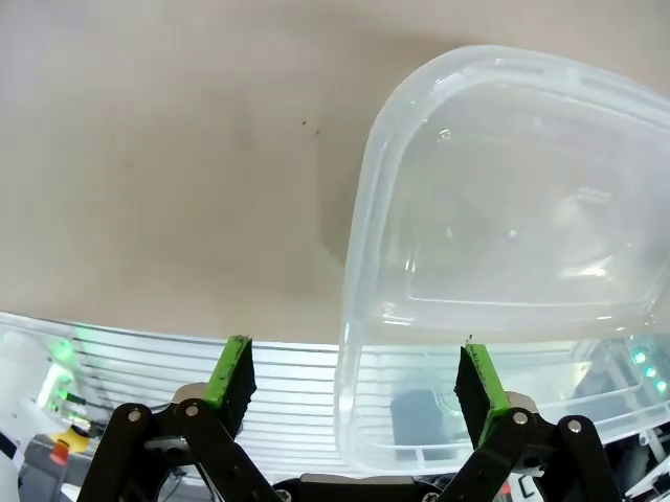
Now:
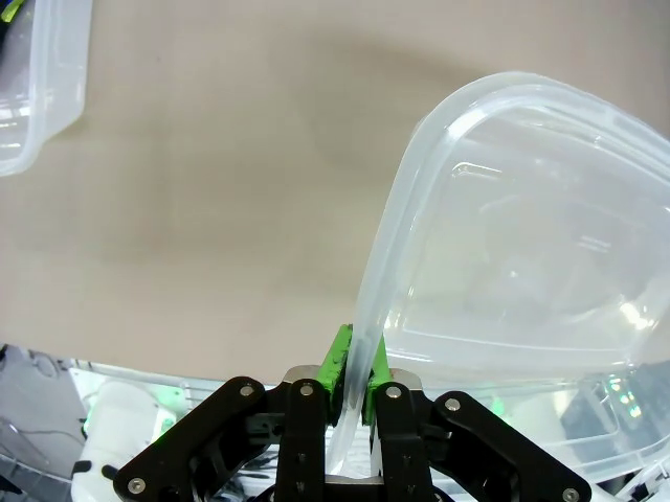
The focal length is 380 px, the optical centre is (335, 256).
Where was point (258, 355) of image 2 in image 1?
[35, 276]
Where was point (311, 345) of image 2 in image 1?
[81, 260]
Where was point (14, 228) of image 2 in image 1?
out of view
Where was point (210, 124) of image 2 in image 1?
out of view
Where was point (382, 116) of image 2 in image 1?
out of view
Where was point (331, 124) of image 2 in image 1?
out of view
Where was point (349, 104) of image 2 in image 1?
out of view
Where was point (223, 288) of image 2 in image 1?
out of view
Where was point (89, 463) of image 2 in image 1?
out of view
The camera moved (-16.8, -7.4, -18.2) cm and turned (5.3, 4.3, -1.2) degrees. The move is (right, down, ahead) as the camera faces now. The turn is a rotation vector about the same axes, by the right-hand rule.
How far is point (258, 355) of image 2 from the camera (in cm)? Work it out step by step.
Match in image 1: (35, 276)
Lens distortion: too large to triangulate
Depth by eye ≈ 39.3 cm
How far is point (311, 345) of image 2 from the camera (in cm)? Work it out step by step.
Match in image 1: (81, 260)
Lens distortion: too large to triangulate
Depth by eye ≈ 39.1 cm
